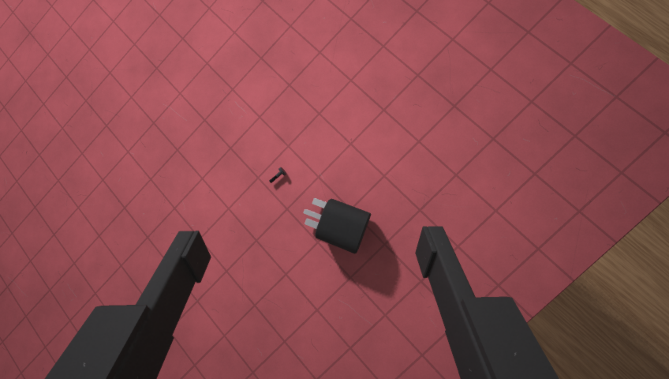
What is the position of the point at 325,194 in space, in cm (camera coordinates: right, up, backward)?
(-1.0, -0.5, -27.9)

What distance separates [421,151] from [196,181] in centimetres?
25.1

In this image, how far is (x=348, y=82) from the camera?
0.283m

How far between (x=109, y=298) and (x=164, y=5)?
1.192 ft

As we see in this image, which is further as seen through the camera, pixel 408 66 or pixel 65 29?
pixel 65 29

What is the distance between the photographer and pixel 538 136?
9.76 inches

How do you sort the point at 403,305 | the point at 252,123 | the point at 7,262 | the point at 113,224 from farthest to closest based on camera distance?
the point at 7,262, the point at 113,224, the point at 252,123, the point at 403,305

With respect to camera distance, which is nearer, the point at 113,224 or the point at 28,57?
the point at 113,224

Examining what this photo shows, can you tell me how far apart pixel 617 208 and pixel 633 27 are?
99.7 cm

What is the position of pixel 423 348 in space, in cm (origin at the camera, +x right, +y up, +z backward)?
(8.4, -15.1, -25.3)

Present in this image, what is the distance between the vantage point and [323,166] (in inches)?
11.09

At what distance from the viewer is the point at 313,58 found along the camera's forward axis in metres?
0.292

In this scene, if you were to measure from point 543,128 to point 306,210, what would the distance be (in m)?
0.233

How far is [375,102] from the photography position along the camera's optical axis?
277mm

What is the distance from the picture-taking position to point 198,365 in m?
0.291

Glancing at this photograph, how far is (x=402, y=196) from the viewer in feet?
0.871

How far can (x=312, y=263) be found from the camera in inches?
10.89

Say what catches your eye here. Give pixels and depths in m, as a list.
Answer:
- bolt (278,174): 0.283 m
- charger (339,224): 0.237 m
